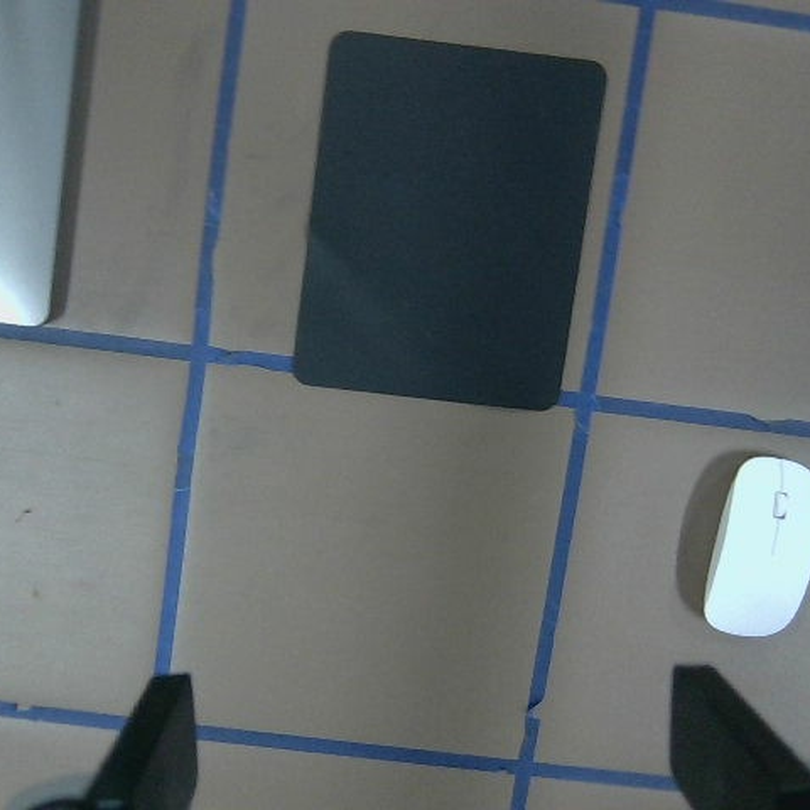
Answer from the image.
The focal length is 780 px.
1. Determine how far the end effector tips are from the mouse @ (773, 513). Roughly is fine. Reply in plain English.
Around 39 centimeters, I'd say.
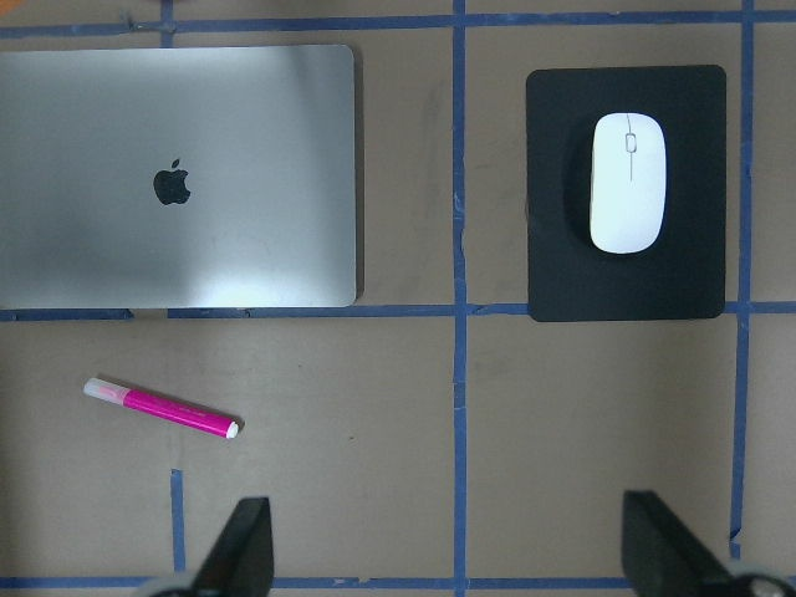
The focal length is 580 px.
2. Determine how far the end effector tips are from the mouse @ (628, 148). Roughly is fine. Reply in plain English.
Around 38 centimeters, I'd say.
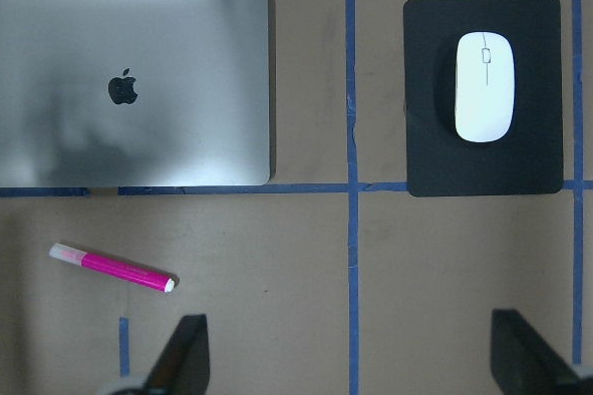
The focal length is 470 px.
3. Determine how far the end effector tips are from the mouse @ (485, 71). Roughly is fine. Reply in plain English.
Around 37 centimeters, I'd say.
